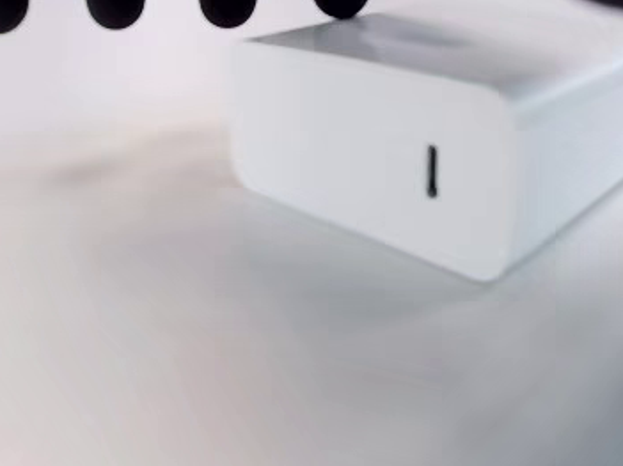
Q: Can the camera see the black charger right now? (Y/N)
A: N
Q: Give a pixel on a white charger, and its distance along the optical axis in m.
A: column 455, row 153, 0.13 m
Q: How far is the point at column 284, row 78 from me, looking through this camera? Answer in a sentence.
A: From the look of it, the point at column 284, row 78 is 0.16 m from the camera.
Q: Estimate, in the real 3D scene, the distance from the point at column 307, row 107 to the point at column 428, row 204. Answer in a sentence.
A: From the point at column 307, row 107 to the point at column 428, row 204 it is 0.03 m.
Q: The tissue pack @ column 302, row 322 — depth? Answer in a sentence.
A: I can't spot any tissue pack.
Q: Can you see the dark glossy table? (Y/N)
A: N
